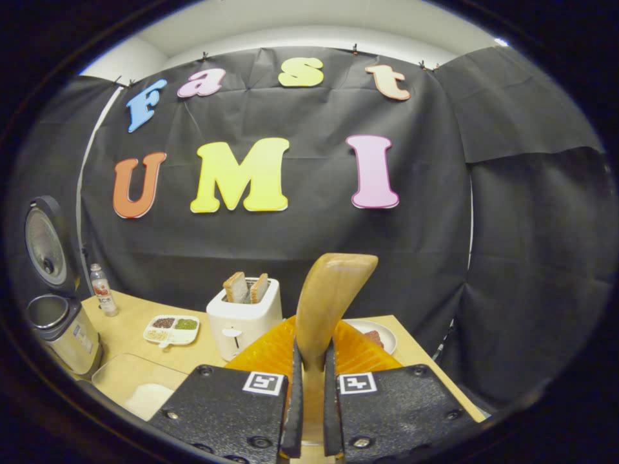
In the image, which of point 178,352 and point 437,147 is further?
point 437,147

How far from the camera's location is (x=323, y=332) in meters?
0.090

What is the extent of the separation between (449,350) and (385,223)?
2.576 feet

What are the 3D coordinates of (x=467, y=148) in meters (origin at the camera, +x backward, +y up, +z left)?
(-0.616, 0.410, -0.670)

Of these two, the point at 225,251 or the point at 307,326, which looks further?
the point at 225,251

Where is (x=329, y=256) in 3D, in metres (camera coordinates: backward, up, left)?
(-0.093, -0.013, -0.009)

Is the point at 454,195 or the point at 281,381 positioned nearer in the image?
the point at 281,381

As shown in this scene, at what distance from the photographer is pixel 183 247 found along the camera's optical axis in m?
0.652

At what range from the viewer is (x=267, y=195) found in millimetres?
675

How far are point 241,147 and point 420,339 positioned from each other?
1.157m

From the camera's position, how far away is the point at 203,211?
2.179ft

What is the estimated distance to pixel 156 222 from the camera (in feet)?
2.057

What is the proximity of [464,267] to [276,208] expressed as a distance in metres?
0.789

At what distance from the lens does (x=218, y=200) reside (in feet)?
2.199

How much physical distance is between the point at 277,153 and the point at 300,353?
708mm

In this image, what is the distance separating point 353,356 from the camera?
8.4 centimetres

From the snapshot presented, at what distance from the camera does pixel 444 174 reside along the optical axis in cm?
65.4

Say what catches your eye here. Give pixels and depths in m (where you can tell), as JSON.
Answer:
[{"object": "cooker", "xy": [64, 332]}, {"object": "wooden spoon", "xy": [327, 303], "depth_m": 0.088}, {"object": "bottle", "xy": [102, 290]}]
